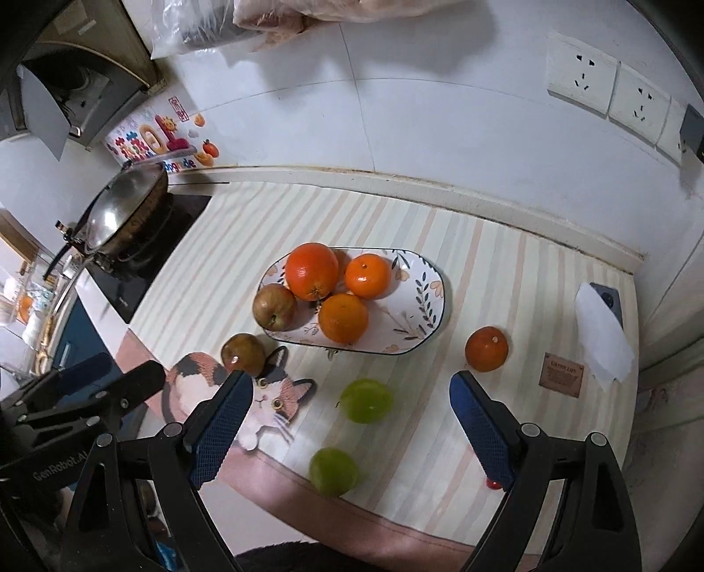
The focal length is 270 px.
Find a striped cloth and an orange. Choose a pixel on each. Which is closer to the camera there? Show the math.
Striped cloth: pixel (509, 279), depth ≈ 35.7 cm
Orange: pixel (343, 316), depth ≈ 32.4 cm
Depths: 32.4 < 35.7
Closer to the camera: orange
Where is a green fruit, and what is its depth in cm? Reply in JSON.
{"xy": [365, 400], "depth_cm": 28.3}
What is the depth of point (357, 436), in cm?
30.6
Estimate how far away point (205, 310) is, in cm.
45.0
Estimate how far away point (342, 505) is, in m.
0.265
